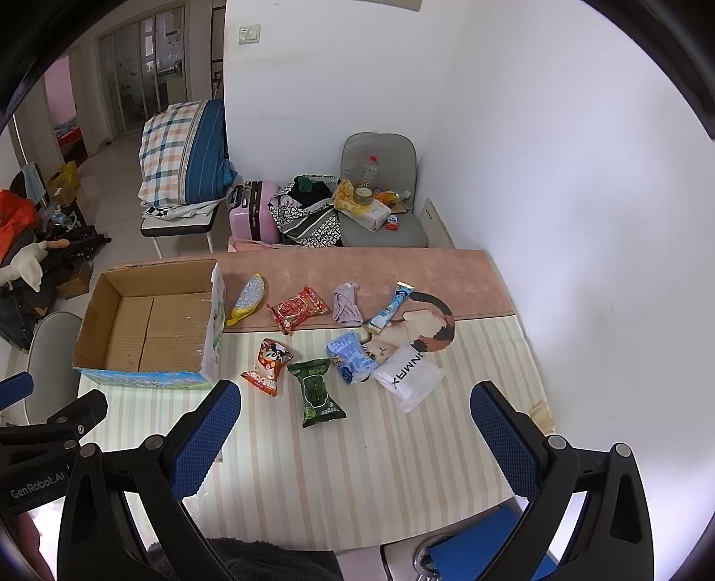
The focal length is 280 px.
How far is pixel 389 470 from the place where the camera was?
45.2 cm

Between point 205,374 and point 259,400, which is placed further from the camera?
point 259,400

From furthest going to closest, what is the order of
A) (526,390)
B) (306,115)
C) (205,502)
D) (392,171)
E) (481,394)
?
(392,171), (306,115), (526,390), (205,502), (481,394)

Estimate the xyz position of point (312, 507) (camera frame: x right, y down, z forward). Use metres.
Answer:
(-0.076, 0.368, 0.394)

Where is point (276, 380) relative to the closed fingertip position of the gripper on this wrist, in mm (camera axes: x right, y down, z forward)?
(-151, 112, 371)

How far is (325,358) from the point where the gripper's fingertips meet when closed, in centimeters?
44.7

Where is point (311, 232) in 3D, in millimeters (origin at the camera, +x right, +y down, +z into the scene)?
(-198, -325, 1227)

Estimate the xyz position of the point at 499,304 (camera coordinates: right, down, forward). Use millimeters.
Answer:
(421, 3, 727)

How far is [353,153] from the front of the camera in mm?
1190

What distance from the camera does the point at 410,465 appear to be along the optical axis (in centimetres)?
46.3

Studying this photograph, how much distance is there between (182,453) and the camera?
2.44 inches

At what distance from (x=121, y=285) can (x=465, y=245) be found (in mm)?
1131

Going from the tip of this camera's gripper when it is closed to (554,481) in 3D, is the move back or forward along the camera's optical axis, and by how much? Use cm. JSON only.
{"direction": "back", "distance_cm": 8.2}

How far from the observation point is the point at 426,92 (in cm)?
96.3

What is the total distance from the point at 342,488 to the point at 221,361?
350 millimetres

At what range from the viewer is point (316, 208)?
4.119ft

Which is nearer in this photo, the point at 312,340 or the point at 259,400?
the point at 259,400

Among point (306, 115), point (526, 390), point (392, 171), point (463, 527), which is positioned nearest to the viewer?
point (463, 527)

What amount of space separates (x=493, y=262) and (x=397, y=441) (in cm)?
64.7

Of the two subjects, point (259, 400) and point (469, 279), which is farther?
point (469, 279)

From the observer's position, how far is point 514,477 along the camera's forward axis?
0.220ft

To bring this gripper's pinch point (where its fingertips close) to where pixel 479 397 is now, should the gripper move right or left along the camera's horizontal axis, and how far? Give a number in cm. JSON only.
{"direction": "right", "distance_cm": 5.0}

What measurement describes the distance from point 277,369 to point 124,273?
444 mm

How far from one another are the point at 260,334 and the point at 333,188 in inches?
40.78

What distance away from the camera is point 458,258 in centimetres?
80.5

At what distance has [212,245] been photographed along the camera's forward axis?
4.253ft

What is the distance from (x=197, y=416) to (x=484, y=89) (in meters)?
1.133
